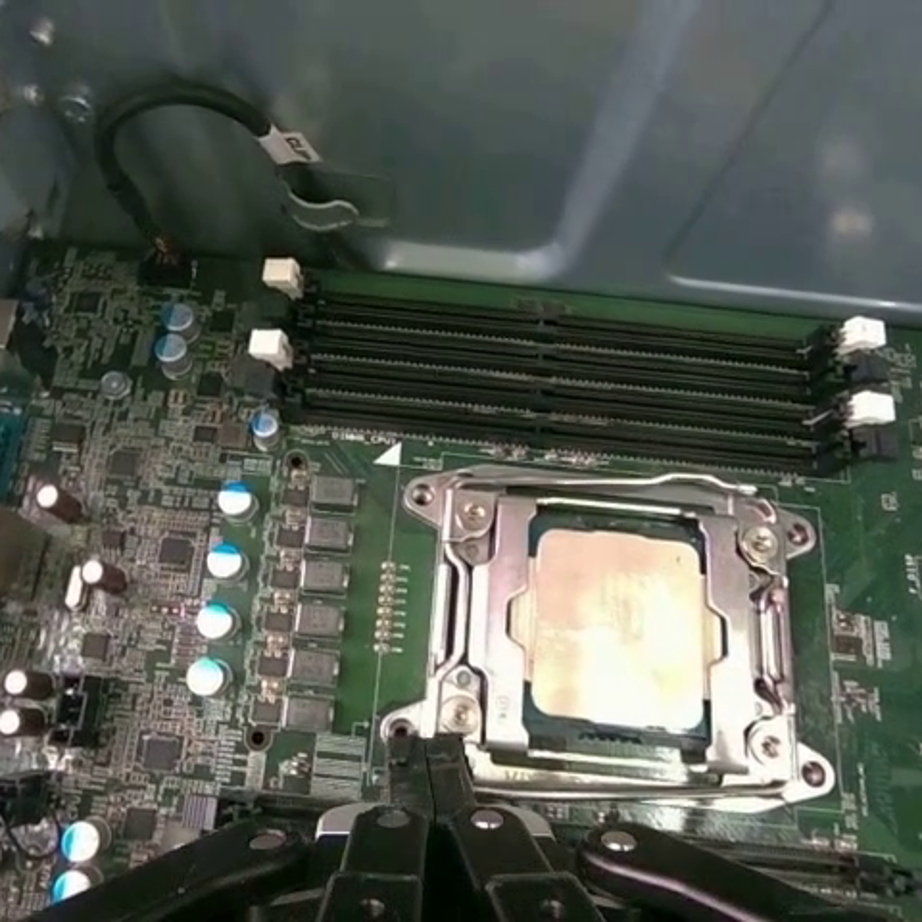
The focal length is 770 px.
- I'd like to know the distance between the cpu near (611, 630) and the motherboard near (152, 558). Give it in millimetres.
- 109 mm
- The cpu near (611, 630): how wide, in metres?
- 0.04 m
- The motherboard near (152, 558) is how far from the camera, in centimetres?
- 18 cm
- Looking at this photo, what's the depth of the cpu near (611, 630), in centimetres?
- 17 cm
